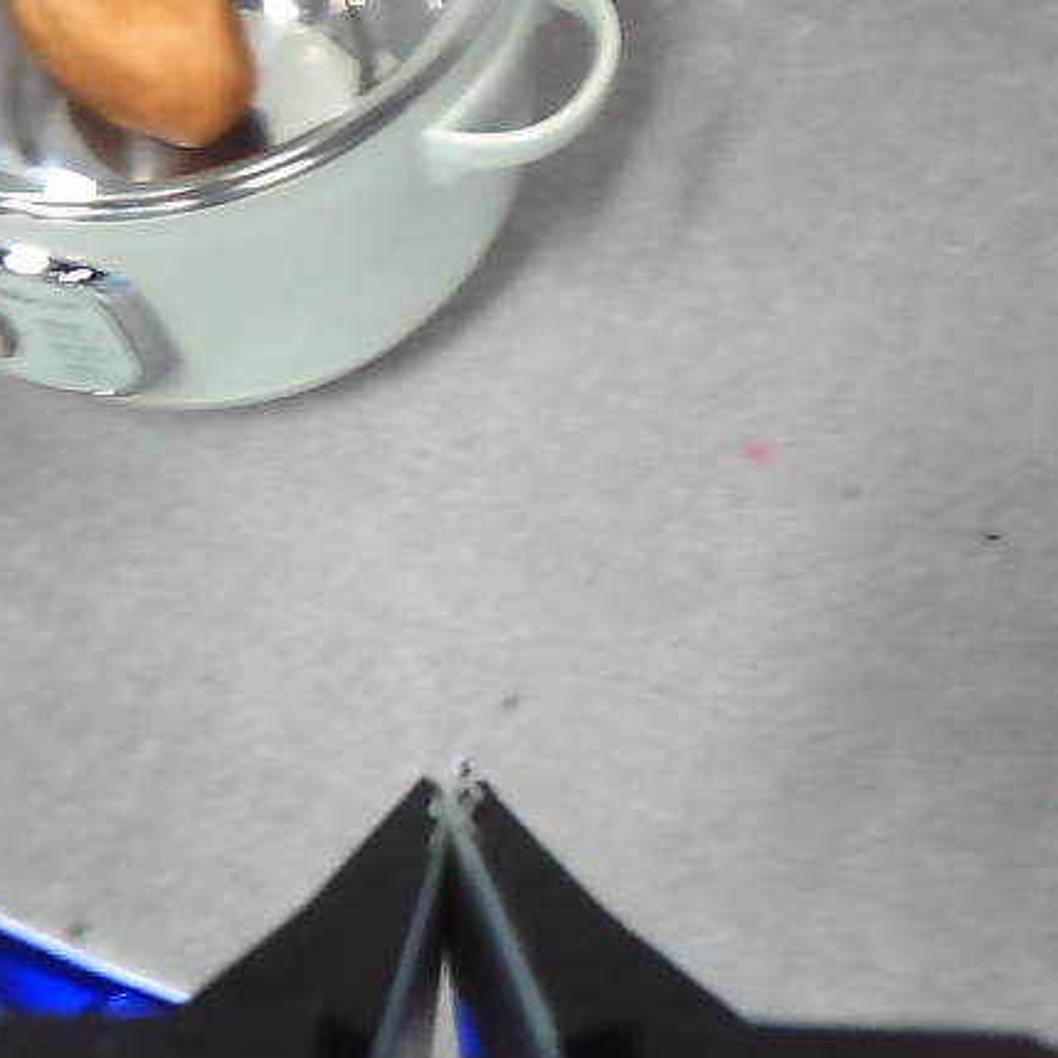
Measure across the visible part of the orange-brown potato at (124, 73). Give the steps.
Actual span ≈ 6.7 cm
Opposite edges: (50, 73), (255, 73)
Apparent span = 255 − 50 = 205 px
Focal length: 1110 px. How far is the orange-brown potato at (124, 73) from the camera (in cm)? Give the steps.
Depth = focal length × actual span / apparent span = 1110 × 6.7 / 205 = 36.3 cm
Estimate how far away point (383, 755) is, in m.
0.39
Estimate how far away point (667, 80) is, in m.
0.46
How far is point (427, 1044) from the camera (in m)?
0.11
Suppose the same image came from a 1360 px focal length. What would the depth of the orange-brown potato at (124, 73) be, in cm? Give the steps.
Depth = focal length × actual span / apparent span = 1360 × 6.7 / 205 = 44.4 cm
